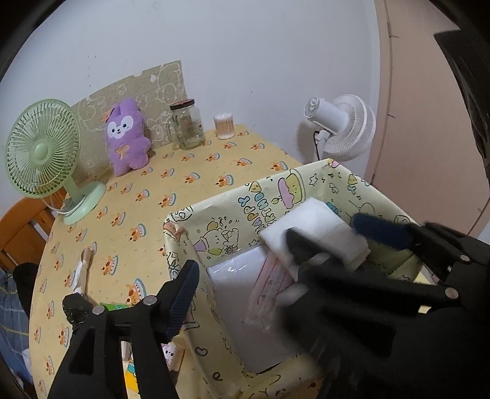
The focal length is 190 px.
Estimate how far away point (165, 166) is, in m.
0.453
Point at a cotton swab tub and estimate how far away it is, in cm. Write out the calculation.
Location: (224, 126)
Opposite edges: (215, 128), (234, 125)
Apparent span = √((234 - 215)² + (128 - 125)²) = 19 px
True span ≈ 5.5 cm
Distance = focal length · true span / apparent span = 190 · 5.5 / 19 = 55.0 cm
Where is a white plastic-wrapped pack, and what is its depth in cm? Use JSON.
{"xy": [239, 304], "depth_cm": 18.3}
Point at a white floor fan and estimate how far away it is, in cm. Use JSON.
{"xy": [343, 126], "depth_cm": 58.3}
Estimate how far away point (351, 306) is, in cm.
4.9
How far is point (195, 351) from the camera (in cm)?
7.7
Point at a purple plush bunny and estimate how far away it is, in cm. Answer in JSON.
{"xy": [127, 137], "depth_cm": 41.4}
